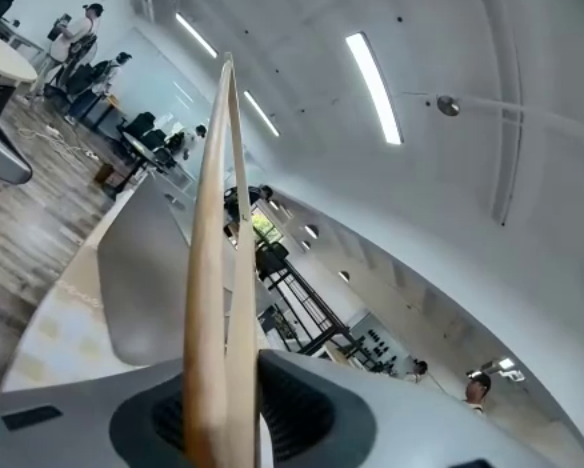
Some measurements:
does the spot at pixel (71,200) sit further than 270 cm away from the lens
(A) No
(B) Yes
A
